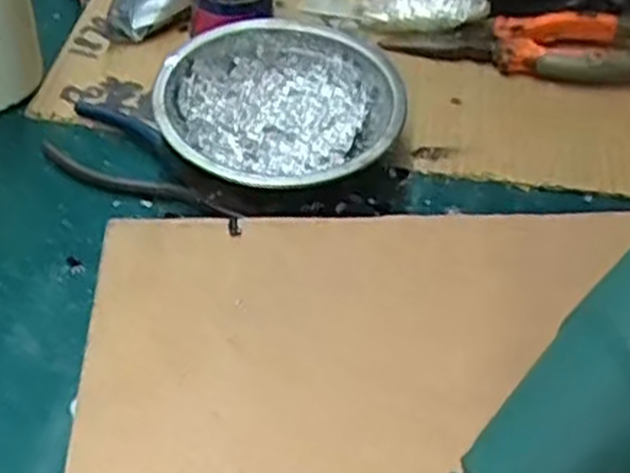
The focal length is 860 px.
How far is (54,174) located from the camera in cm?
45.4

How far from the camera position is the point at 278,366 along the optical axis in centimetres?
33.6

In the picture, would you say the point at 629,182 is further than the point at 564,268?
Yes

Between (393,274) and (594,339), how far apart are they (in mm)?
186

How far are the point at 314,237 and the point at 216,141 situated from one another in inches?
4.08

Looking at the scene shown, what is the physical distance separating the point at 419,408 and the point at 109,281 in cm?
13.6

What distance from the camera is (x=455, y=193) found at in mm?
466

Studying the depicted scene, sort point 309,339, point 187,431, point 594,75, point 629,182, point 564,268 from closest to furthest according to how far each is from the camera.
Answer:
point 187,431, point 309,339, point 564,268, point 629,182, point 594,75

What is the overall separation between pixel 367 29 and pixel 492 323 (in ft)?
0.81

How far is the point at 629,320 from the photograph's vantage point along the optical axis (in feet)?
0.63

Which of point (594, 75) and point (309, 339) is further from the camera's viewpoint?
point (594, 75)

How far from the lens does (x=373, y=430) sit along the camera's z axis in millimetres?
319

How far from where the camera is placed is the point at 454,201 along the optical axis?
0.46m

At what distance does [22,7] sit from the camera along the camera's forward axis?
461 mm

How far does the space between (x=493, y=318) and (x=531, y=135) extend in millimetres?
168

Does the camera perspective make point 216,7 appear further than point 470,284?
Yes

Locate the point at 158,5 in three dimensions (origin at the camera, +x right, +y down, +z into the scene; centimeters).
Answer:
(-9.5, -14.0, 51.5)

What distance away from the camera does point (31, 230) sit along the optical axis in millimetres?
426

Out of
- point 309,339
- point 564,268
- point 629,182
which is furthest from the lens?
point 629,182

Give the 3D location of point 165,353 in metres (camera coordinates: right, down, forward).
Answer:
(-0.059, 0.046, 0.340)

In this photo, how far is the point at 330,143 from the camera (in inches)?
18.41

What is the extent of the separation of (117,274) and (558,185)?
0.24 metres

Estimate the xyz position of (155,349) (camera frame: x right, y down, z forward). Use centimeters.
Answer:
(-6.4, 4.5, 34.1)
